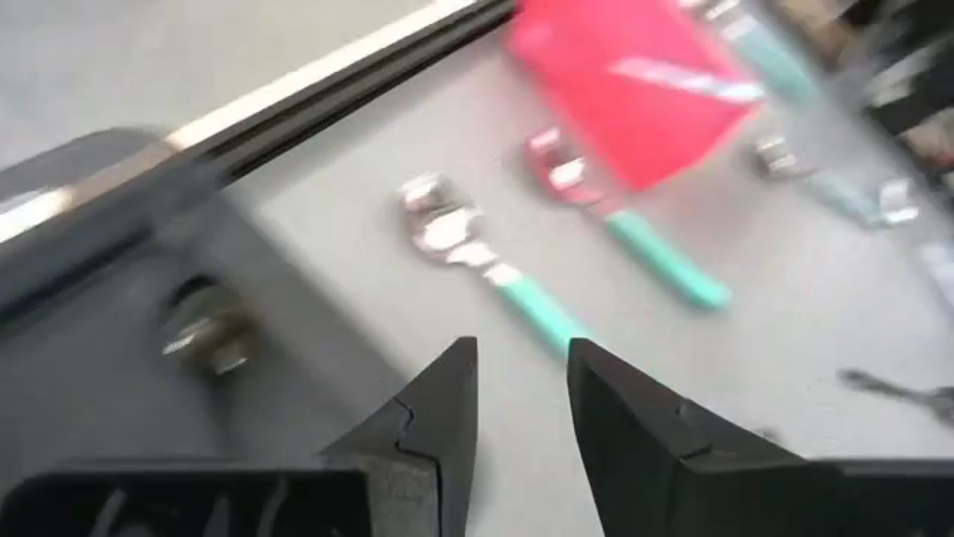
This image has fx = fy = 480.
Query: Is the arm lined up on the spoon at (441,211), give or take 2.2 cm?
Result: nope
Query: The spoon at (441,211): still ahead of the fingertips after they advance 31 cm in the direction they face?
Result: nope
